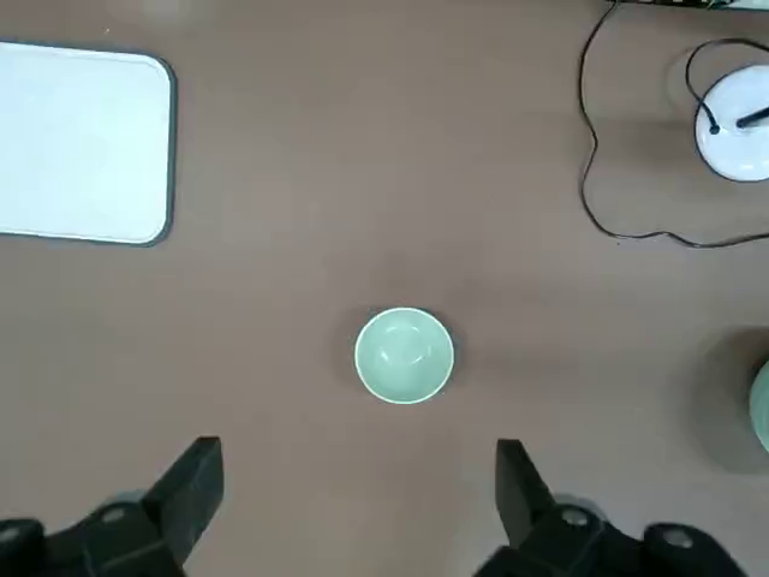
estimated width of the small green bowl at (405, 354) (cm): 12.9
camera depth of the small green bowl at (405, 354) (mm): 616
